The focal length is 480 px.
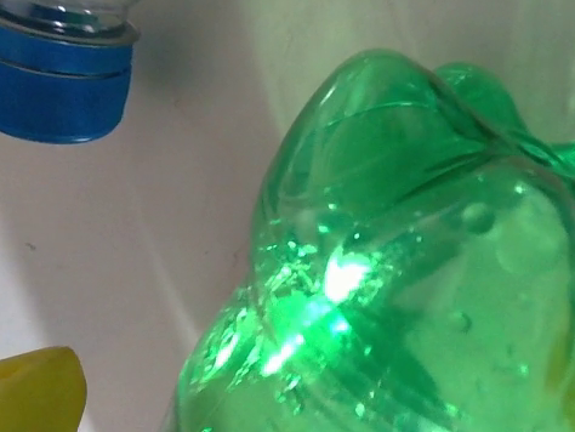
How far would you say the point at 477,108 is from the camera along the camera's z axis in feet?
0.294

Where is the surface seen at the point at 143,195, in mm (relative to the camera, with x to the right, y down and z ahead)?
(-42, -6, 142)

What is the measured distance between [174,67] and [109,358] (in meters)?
0.117

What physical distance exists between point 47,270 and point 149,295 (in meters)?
0.048

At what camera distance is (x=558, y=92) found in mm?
84

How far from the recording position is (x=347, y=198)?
0.098m

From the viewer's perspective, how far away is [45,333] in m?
0.197

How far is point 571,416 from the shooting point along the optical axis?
8.7 cm

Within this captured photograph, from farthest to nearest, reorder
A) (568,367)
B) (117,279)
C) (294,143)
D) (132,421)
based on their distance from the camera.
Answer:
(132,421)
(117,279)
(294,143)
(568,367)

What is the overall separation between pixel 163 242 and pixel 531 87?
10.7cm

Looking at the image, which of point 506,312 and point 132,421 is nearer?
point 506,312

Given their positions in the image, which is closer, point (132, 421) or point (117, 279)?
point (117, 279)

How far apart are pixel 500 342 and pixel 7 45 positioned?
4.12 inches

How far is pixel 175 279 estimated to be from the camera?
150 millimetres

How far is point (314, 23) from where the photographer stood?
99 millimetres

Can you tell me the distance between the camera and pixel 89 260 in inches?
6.53

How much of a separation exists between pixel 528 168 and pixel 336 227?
3.8 centimetres

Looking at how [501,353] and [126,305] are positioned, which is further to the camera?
[126,305]

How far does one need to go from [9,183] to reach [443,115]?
0.150 meters

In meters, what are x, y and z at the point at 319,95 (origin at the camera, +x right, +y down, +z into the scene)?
(0.007, -0.027, 0.104)

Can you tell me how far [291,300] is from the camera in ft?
0.356

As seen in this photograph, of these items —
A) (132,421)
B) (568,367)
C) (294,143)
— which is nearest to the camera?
(568,367)

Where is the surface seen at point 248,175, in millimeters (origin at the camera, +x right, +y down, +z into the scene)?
(-10, -10, 123)
